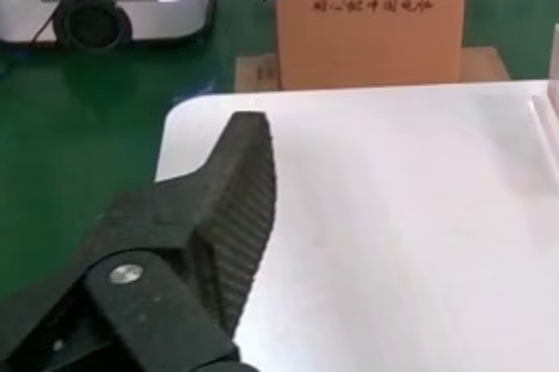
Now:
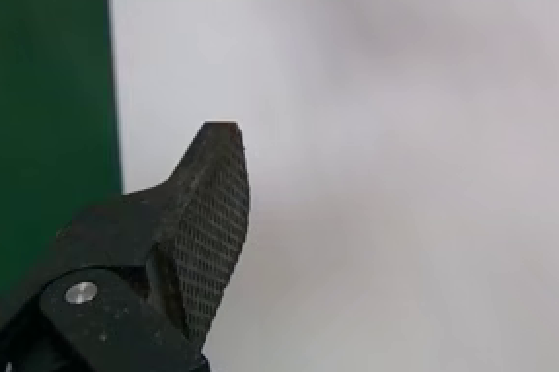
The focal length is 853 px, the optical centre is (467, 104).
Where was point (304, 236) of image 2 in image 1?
out of view
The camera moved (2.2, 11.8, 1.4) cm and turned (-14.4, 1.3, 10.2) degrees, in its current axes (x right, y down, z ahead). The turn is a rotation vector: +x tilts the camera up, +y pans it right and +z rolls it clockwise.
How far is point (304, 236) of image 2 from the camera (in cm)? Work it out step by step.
In image 1: out of view, so can't triangulate
Depth by eye ≈ 55.6 cm
